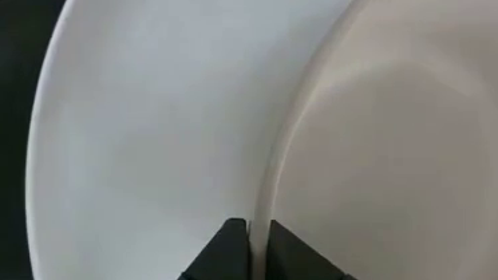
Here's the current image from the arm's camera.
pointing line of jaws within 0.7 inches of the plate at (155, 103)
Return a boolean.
false
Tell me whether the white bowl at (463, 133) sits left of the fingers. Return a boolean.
false
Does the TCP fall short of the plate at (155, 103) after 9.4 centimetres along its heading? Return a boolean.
false
